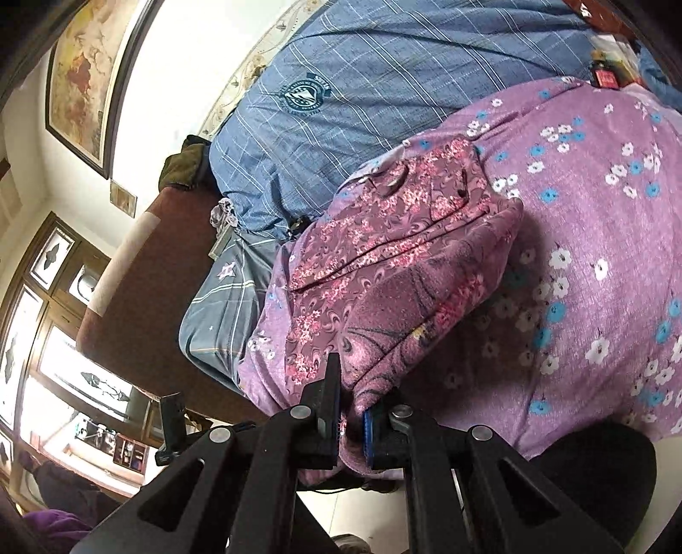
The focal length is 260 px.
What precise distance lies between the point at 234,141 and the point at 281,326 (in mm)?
619

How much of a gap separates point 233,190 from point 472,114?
2.489 ft

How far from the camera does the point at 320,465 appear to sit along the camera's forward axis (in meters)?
0.07

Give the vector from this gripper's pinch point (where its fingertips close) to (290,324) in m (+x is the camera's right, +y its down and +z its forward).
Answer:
(-0.110, 0.028, 0.376)

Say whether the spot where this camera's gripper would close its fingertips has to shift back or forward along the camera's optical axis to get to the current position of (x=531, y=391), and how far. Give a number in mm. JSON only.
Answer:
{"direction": "forward", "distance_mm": 54}

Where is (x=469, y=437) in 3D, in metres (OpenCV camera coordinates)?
(0.037, 0.044, 0.063)

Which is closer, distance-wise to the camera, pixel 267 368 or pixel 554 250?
pixel 554 250

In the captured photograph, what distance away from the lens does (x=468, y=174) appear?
1.069 feet

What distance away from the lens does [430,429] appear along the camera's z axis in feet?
0.22

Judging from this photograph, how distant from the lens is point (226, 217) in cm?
94.0

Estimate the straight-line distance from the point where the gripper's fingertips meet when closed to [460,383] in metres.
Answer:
0.17

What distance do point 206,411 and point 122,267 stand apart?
0.59 meters

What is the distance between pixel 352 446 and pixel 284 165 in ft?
2.43

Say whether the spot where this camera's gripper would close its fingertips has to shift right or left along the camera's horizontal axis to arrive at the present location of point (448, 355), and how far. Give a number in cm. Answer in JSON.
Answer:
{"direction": "right", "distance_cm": 10.9}

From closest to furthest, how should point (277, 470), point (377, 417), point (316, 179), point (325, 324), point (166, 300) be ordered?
1. point (277, 470)
2. point (377, 417)
3. point (325, 324)
4. point (316, 179)
5. point (166, 300)

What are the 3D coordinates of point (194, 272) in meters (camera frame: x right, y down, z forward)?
(-0.565, -0.073, 0.862)

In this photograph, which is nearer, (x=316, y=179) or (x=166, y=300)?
(x=316, y=179)

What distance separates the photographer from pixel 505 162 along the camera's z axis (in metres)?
0.30

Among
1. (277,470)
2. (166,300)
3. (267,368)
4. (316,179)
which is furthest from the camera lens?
(166,300)

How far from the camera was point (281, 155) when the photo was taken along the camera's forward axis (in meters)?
0.65

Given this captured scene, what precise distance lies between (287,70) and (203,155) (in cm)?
61.3

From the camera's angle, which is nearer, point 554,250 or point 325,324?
point 554,250

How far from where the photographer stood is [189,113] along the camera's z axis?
808 millimetres

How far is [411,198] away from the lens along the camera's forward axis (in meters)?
0.39

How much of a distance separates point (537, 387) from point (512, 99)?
0.47 metres

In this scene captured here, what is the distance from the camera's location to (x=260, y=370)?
48.6cm

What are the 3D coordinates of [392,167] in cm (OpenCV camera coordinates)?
(10.2, -27.0, 52.1)
